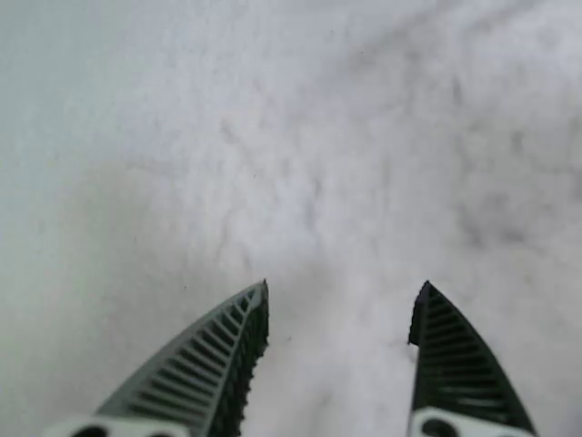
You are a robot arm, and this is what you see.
Tell me the distance between the spot at pixel x=64, y=104 and the spot at pixel x=313, y=381. [m] -> about 0.197 metres
What's the spatial distance between the spot at pixel x=425, y=131 and the spot at pixel x=9, y=166? [m] -> about 0.218 metres
What's the distance to the spot at pixel x=59, y=416 from the camera position? [m] -> about 0.183 metres
Not the pixel distance, the real one: how far is the spot at pixel x=59, y=416 from the spot at pixel x=117, y=237? [m] -> about 0.083 metres
For the spot at pixel x=313, y=381 and the spot at pixel x=64, y=104, which is farther from the camera? -> the spot at pixel x=64, y=104
Please tell me the depth of the spot at pixel x=425, y=131 as seen from the camera. [m] -> about 0.183 metres
Work out how far the spot at pixel x=9, y=166 is from the camera's viewpoint. [m] -> about 0.225 metres
